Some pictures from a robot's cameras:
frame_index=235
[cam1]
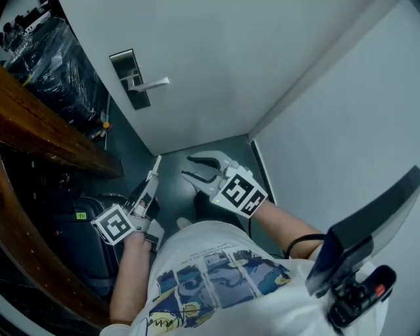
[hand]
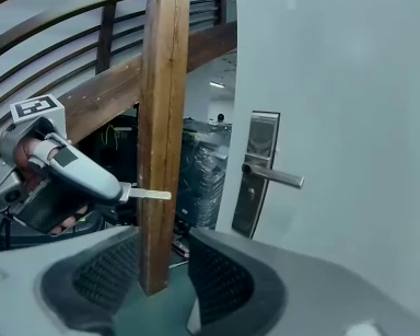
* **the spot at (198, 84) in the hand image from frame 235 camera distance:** 8.9 feet
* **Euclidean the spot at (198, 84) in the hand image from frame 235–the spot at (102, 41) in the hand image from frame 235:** 5.8 feet
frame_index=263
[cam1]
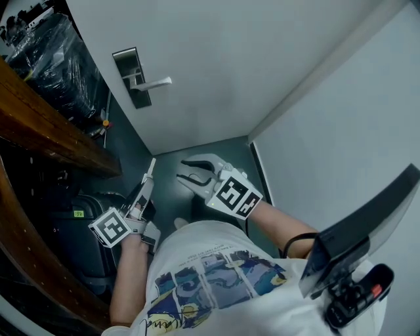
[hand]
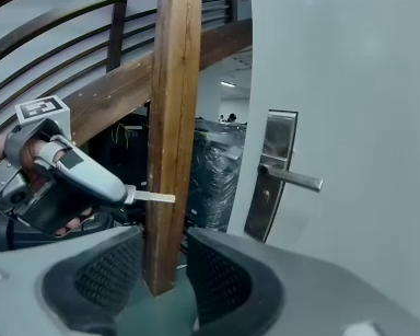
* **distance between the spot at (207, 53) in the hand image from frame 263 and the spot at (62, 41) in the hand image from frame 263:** 5.1 feet
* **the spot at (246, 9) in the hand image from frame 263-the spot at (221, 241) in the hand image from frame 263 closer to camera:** the spot at (221, 241) in the hand image from frame 263
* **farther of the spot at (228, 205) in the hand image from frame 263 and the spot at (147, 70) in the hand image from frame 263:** the spot at (228, 205) in the hand image from frame 263
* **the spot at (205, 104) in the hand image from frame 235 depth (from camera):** 9.8 feet
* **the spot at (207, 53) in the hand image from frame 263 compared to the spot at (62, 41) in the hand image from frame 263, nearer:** the spot at (207, 53) in the hand image from frame 263
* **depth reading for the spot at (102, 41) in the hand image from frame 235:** 4.0 feet
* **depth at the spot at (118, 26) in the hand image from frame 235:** 4.2 feet
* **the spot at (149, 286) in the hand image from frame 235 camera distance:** 2.9 feet
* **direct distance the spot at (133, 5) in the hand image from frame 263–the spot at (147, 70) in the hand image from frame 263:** 5.5 feet
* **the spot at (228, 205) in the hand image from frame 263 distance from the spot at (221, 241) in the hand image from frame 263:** 3.9 feet
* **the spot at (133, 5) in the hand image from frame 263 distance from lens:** 4.1 feet
